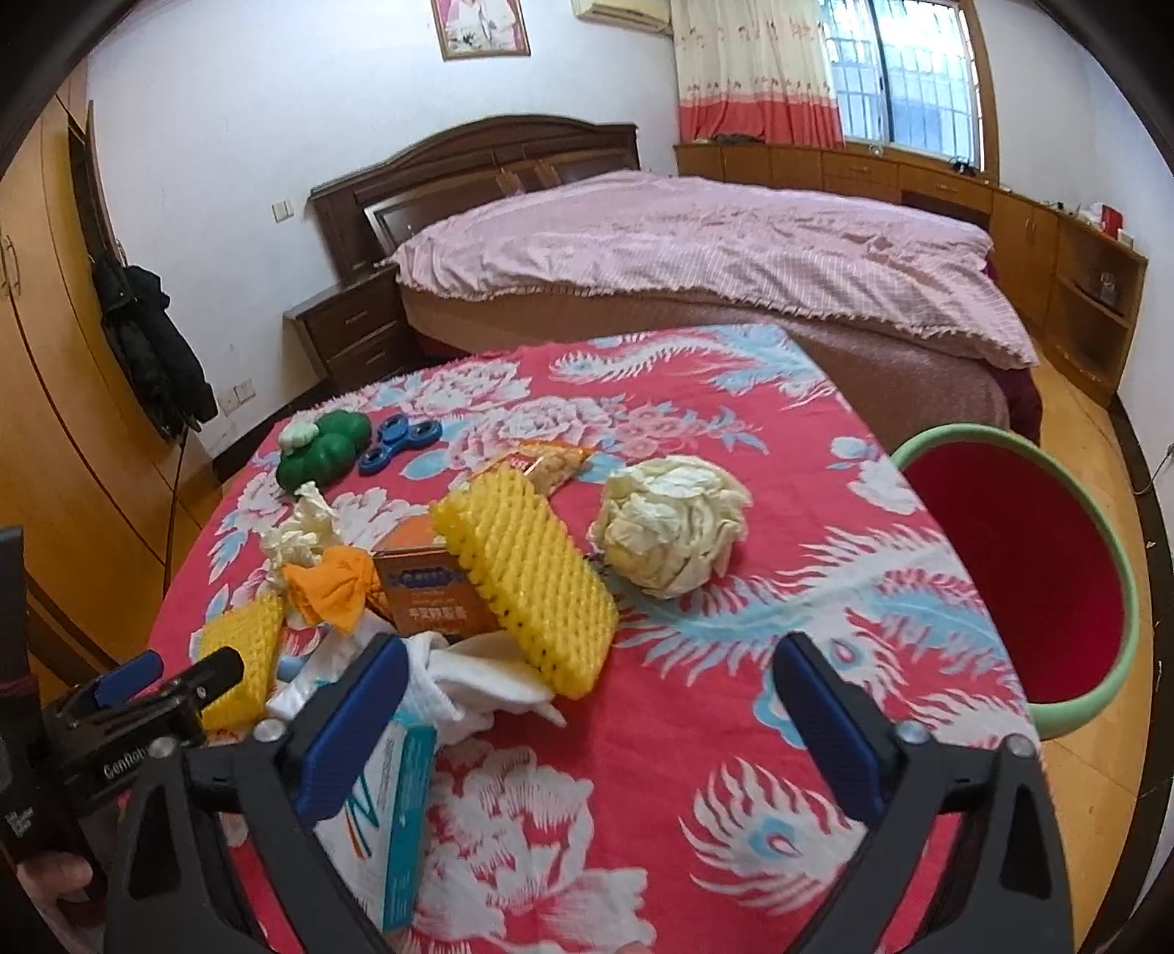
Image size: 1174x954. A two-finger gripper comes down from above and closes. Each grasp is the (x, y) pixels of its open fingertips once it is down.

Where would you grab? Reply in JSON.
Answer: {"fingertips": [[599, 506], [694, 611]]}

